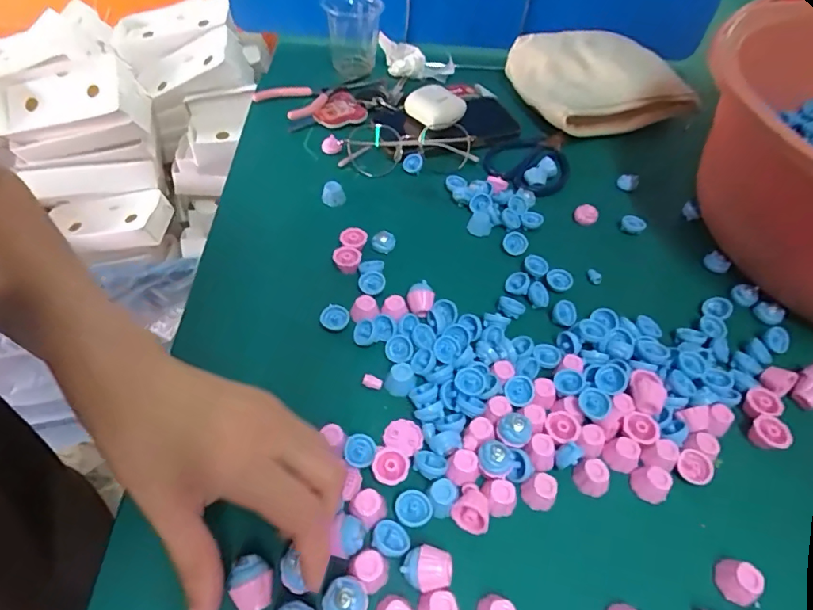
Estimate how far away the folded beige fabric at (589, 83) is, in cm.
52.7
